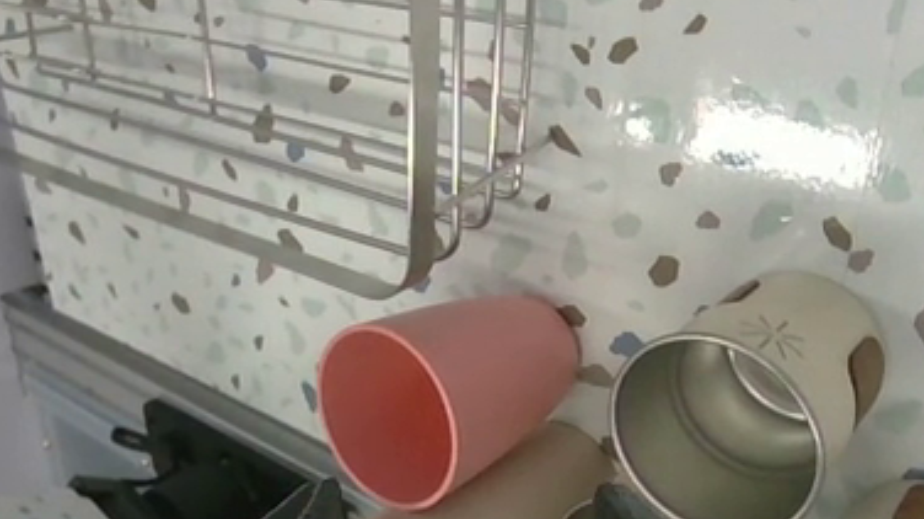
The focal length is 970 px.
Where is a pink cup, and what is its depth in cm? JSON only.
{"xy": [458, 387], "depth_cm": 37.0}
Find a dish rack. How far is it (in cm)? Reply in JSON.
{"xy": [254, 35], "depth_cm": 49.9}
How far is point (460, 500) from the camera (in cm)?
40.1
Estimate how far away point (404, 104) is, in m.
0.456
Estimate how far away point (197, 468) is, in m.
0.655
